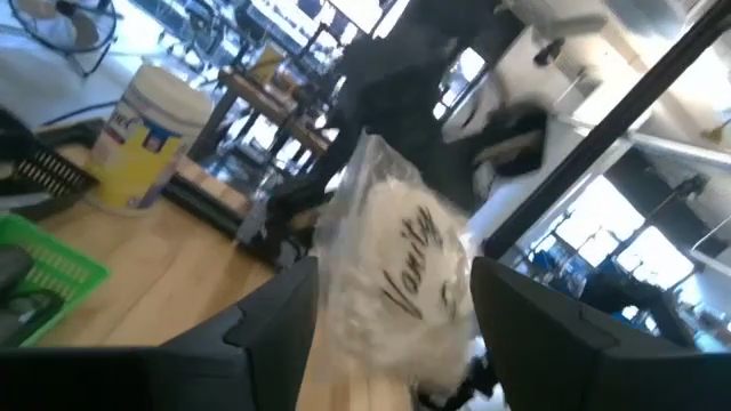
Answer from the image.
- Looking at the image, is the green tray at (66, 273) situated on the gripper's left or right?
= left
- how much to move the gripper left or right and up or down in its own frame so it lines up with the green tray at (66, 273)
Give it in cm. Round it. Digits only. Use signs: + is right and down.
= (-33, 14)
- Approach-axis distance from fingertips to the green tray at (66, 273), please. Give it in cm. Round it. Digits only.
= 24
